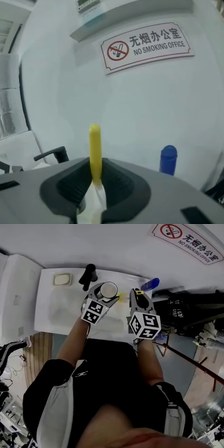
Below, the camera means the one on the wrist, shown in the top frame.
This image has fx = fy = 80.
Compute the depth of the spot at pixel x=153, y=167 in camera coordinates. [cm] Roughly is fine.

23 cm.

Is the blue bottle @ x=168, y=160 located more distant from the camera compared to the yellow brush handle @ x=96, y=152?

Yes.

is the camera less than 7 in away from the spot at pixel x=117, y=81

No.

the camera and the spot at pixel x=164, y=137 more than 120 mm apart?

Yes.

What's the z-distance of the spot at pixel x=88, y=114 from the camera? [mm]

279 mm.

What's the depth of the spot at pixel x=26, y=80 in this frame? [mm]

416 mm.

